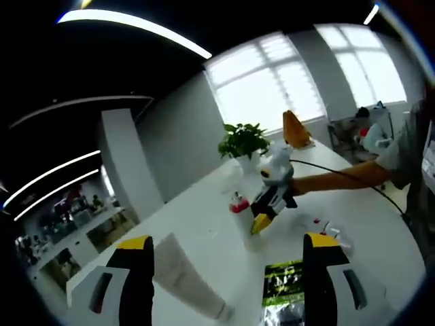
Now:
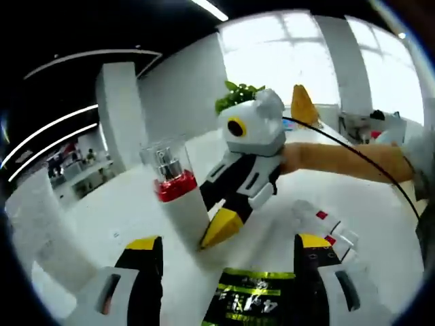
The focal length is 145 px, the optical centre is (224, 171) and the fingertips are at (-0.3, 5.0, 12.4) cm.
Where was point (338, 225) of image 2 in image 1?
[328, 224]
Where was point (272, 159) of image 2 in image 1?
[284, 187]
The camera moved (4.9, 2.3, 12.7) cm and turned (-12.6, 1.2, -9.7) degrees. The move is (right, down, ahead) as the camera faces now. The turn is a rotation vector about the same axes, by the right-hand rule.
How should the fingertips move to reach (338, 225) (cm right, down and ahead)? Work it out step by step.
Same point in image 1: (328, 224)
Lens distortion: large, but it mostly cancels out here
Without the rotation = (328, 224) rotated by (12.6, -1.2, 9.7) degrees = (310, 205)
Disparity in x = 310 - 338 = -28 px
Pixels from centre = 310 - 224 = 86 px
Depth = (focal length * move right - pixels from centre * move ahead) / disparity = (145 * 4.9 - 86 * 12.7) / (-28) = (710.5 - 1092.2) / (-28) = -381.7 / (-28) = 13.6 cm
Right of the camera ~ 14.9 cm
Down from the camera ~ 7.1 cm
From the fingertips = (right, down, depth) - fingertips = (14.9, 7.1, 13.6) - (-0.3, 5.0, 12.4) = (15.2, 2.1, 1.2) cm
Between the fingers? no
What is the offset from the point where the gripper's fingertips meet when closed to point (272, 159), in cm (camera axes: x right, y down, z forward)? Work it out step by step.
Same point in image 1: (284, 187)
Lens distortion: too large to triangulate
Depth ~ 17.4 cm
Right of the camera = (x - centre x) * depth / focal length = (272 - 224) * 17.4 / 145 = 5.8 cm
Down from the camera = (y - centre y) * depth / focal length = (159 - 171) * 17.4 / 145 = -1.4 cm
From the fingertips = (right, down, depth) - fingertips = (5.8, -1.4, 17.4) - (-0.3, 5.0, 12.4) = (6.1, -6.4, 5.0) cm
Between the fingers? no
